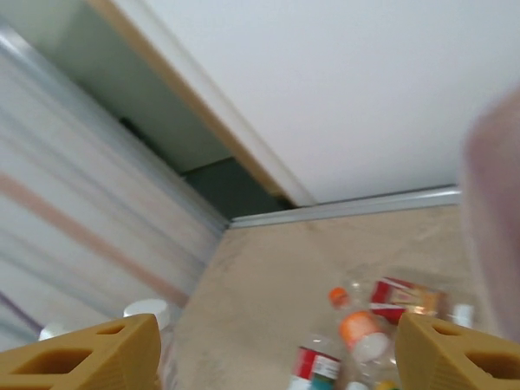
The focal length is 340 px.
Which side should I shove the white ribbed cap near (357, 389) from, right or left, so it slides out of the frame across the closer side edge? Left
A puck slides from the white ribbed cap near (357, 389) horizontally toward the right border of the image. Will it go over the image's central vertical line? No
